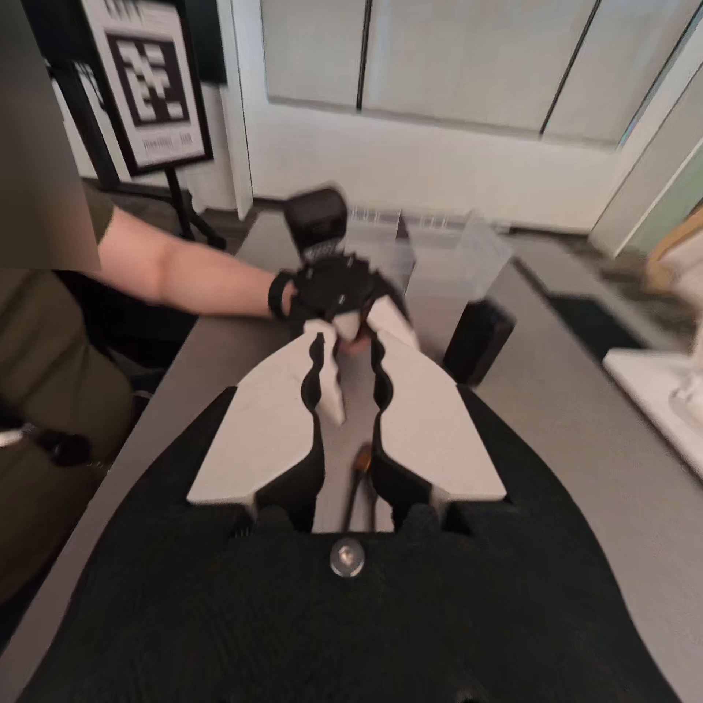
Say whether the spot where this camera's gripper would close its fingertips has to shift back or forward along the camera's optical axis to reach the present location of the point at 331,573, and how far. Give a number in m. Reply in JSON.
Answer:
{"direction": "back", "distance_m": 0.097}

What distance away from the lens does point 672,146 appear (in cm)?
230.7

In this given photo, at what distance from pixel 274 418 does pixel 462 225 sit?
0.64m

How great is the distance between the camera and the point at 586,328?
49.3 centimetres

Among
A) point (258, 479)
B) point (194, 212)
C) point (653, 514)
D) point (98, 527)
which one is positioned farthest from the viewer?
point (194, 212)

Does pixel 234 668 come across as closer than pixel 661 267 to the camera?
Yes

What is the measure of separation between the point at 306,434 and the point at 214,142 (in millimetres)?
2860

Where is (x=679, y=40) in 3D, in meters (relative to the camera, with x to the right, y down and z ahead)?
(2.347, -2.229, 2.111)

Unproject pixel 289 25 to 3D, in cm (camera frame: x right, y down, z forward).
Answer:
(-42.8, -223.5, 202.4)

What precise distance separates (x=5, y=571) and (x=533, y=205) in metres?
3.63

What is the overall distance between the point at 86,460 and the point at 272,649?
401 millimetres

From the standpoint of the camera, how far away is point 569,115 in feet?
7.84

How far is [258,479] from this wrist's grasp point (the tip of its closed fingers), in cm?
8.8

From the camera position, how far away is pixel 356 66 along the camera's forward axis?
216.7 centimetres

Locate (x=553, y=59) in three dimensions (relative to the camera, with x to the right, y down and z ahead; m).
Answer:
(1.490, -2.153, 2.172)

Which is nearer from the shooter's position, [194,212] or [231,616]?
[231,616]

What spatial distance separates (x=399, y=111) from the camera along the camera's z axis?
234.7 cm

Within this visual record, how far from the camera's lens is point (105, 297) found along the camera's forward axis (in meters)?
0.50

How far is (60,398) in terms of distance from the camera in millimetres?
306

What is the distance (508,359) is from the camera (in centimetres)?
41.7

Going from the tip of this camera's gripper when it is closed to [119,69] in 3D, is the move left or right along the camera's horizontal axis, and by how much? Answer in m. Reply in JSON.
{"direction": "left", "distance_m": 0.455}

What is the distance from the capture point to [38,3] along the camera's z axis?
84.7cm

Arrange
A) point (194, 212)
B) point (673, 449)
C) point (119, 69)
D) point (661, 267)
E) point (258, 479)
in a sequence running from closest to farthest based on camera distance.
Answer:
point (258, 479) < point (673, 449) < point (661, 267) < point (119, 69) < point (194, 212)

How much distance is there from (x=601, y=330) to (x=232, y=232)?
235.0 centimetres

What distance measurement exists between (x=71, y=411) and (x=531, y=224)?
358.8 cm

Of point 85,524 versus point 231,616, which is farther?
point 85,524

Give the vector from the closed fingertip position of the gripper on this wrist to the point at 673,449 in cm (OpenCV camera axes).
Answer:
(36.6, 11.9, 18.9)
